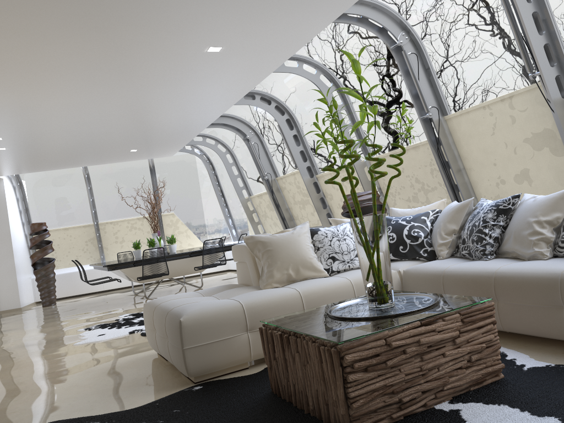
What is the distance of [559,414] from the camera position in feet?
6.65

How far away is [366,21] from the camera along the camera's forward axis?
5.42m

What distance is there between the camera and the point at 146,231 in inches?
492

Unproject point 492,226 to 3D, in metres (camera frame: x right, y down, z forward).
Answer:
(1.55, 0.11, 3.61)

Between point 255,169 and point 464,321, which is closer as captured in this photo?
point 464,321

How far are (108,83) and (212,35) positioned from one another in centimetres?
165

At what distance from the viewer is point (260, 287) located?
398 cm

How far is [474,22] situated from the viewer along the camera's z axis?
4928 millimetres

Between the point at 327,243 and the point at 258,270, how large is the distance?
0.67 metres

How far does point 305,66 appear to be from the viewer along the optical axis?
23.1 ft

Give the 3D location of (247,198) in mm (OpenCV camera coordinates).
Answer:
(-815, -314, 11381)

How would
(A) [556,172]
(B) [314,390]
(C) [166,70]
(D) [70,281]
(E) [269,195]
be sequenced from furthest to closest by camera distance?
1. (D) [70,281]
2. (E) [269,195]
3. (C) [166,70]
4. (A) [556,172]
5. (B) [314,390]

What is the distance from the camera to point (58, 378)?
3.99 m

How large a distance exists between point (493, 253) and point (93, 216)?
34.2 ft

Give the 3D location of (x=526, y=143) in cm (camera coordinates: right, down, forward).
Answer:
(246, -69, 492)

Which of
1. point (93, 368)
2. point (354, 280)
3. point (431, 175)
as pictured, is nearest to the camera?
point (354, 280)

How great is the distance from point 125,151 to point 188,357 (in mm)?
7397

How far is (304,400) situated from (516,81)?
392 cm

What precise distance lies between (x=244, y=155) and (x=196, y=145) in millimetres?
1695

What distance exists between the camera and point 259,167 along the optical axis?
9.77 m

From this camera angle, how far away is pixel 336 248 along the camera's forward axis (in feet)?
13.8

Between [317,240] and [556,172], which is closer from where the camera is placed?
[317,240]
